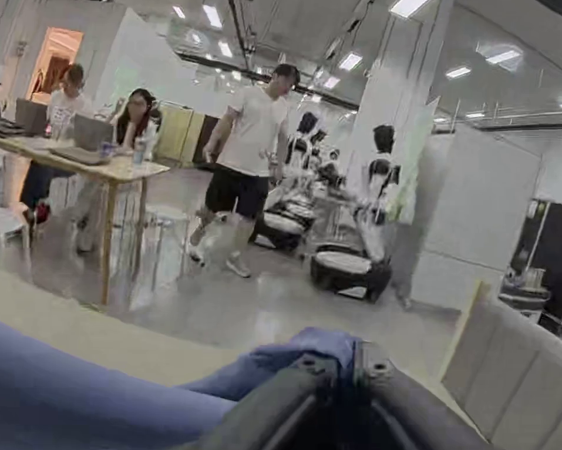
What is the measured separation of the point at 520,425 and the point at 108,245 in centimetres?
190.5

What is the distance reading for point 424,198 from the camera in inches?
121.02

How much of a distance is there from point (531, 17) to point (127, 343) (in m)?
7.209

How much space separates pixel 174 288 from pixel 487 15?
7.071 metres

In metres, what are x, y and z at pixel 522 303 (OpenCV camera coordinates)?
(2.576, 0.926, 2.933)

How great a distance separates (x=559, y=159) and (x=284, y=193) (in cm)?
648.8

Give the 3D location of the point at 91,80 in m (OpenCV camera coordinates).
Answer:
(-3.881, -2.686, 5.630)

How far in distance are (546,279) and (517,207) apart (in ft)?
4.547

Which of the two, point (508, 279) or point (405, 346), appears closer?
point (405, 346)

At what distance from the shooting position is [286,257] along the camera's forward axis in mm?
3554

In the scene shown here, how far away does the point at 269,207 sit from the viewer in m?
3.848

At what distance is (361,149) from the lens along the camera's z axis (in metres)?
5.597

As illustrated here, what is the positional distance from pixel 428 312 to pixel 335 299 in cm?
94.0

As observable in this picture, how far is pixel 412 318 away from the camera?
2677 millimetres

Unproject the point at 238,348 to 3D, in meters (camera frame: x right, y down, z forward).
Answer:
(-0.257, 0.681, 1.801)

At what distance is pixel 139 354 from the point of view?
32.39 inches

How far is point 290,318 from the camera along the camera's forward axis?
225.8 centimetres

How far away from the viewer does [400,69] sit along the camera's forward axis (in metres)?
5.207

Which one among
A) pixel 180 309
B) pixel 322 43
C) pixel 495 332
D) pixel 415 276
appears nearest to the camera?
pixel 495 332

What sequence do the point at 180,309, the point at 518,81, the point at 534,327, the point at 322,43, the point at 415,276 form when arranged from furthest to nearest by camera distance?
the point at 322,43 > the point at 518,81 > the point at 415,276 > the point at 180,309 > the point at 534,327

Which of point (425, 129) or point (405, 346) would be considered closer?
point (405, 346)

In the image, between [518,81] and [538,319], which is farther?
[518,81]

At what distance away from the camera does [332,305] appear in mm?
2632
